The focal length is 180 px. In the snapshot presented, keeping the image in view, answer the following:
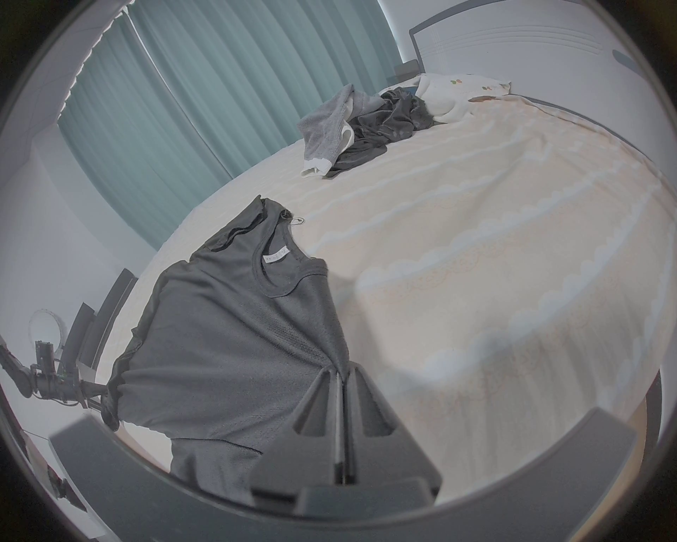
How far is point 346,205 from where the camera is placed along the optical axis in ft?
0.768

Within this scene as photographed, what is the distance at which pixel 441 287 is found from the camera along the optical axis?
11.8 cm

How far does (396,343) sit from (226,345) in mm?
153

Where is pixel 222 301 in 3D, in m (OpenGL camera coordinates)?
(-0.136, -0.036, -0.193)

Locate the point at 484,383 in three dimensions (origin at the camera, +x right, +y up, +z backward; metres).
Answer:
(0.079, -0.060, -0.072)

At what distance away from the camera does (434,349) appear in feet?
0.315

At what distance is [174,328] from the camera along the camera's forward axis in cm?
19.6

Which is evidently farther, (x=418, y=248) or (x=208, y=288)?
(x=208, y=288)

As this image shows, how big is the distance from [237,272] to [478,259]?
0.848ft

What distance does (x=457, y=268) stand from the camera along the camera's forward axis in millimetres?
121

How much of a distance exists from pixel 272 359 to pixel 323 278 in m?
0.075

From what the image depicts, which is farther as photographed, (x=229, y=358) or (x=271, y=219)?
(x=271, y=219)

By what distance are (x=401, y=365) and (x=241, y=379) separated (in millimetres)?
123

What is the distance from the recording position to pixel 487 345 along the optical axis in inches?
3.28

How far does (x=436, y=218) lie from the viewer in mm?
158

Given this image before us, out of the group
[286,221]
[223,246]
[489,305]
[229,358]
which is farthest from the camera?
[223,246]

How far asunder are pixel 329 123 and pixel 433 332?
1.338ft

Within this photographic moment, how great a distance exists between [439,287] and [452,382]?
0.063 metres

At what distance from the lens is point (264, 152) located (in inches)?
52.00

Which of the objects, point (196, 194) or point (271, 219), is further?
point (196, 194)

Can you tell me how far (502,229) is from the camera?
4.76 inches

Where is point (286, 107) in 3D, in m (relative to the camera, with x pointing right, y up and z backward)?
(-0.388, 1.255, -1.082)

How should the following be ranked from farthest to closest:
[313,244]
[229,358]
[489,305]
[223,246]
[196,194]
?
[196,194]
[223,246]
[313,244]
[229,358]
[489,305]
